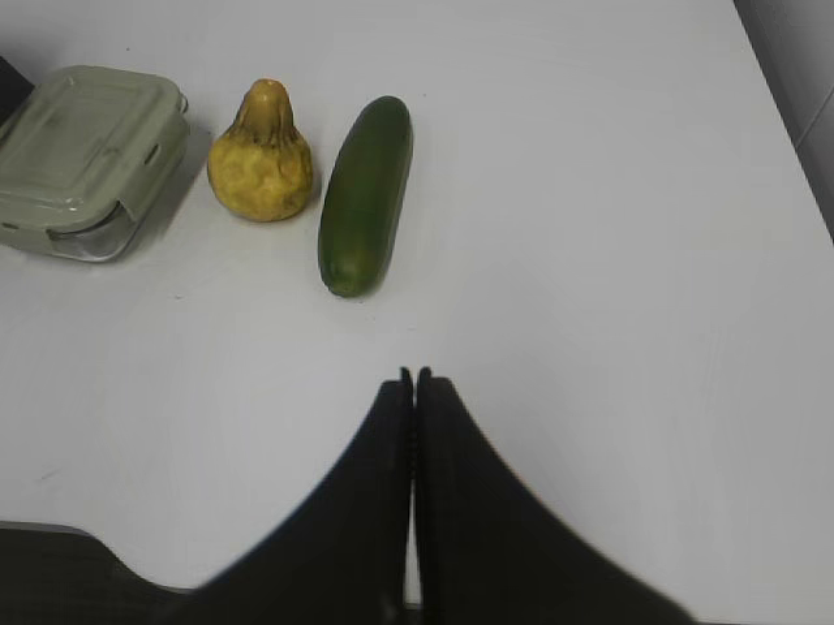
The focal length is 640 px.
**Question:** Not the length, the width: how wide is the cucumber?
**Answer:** about 5.2cm

